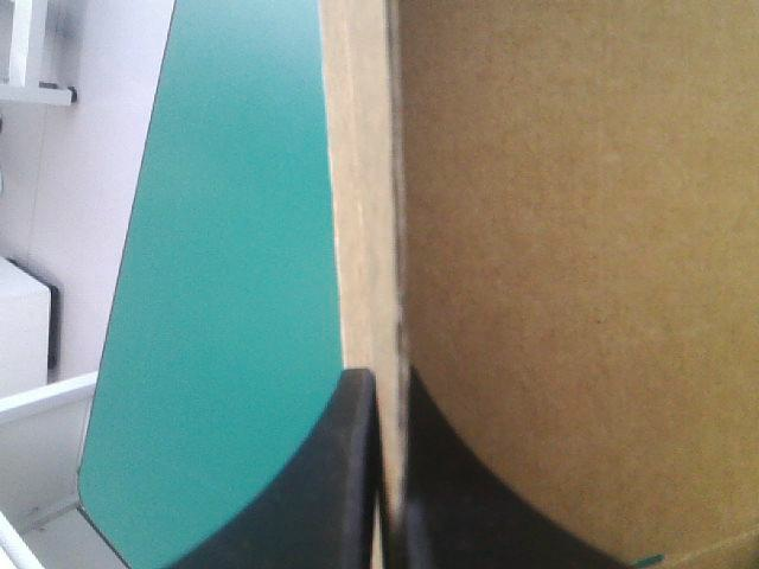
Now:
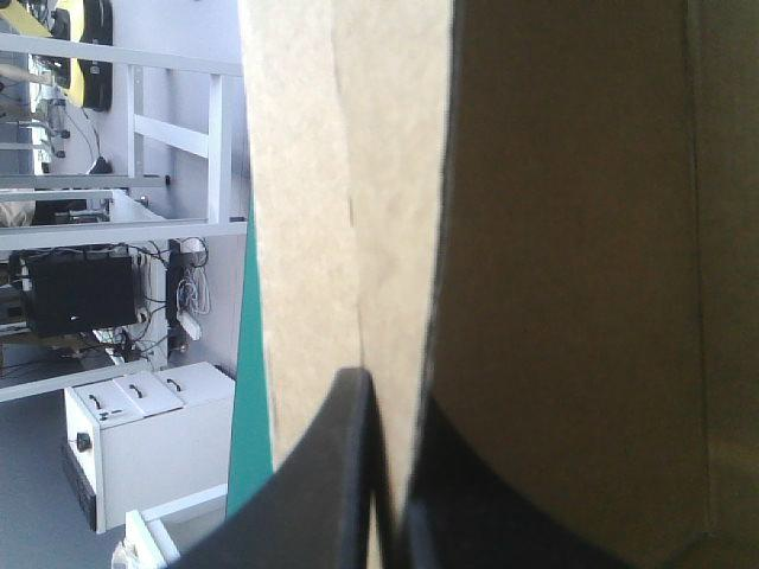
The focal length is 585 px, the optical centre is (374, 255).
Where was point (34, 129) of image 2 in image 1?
out of view
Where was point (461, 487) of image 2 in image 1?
on the gripper
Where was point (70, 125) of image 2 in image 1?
out of view
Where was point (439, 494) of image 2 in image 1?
on the gripper
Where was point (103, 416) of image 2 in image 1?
out of view
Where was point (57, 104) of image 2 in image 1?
out of view
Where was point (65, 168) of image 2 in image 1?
out of view
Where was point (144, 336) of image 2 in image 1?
out of view
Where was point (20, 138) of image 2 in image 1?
out of view
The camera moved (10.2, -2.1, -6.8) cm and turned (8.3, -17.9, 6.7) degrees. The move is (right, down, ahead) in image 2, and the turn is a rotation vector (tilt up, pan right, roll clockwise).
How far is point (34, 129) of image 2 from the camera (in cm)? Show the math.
In image 1: out of view, so can't triangulate
Depth: about 467.8 cm
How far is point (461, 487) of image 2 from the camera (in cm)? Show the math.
In image 1: it moves with the camera, so can't triangulate
Depth: about 7.5 cm
